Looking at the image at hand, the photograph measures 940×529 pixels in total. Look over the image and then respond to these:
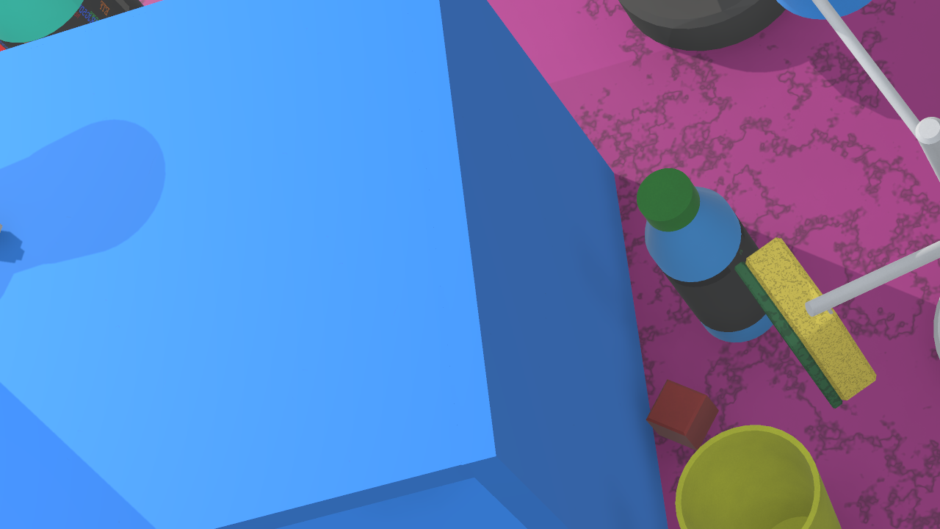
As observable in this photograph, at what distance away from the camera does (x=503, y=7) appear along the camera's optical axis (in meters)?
1.783

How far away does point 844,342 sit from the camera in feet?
4.845

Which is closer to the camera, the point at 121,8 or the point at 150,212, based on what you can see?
the point at 150,212

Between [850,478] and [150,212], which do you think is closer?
[150,212]

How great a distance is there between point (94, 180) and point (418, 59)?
176 mm

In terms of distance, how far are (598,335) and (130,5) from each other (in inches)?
14.76

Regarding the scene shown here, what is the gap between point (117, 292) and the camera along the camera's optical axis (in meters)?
1.444

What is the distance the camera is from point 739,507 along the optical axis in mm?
1549

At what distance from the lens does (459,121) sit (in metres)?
1.422

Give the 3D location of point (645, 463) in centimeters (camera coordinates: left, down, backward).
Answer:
(-9.3, 10.6, -159.4)

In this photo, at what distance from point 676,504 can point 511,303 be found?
5.89 inches

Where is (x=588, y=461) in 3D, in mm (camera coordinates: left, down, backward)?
(-59, 97, -1483)

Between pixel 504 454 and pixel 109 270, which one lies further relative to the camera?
pixel 109 270

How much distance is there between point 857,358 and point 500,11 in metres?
0.390

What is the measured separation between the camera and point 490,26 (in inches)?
60.15

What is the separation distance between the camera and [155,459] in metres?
1.397

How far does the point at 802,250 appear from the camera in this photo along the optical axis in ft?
5.393

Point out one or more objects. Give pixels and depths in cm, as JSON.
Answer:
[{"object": "sponge", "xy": [803, 330], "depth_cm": 145.6}, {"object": "block", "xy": [682, 414], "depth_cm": 160.1}]
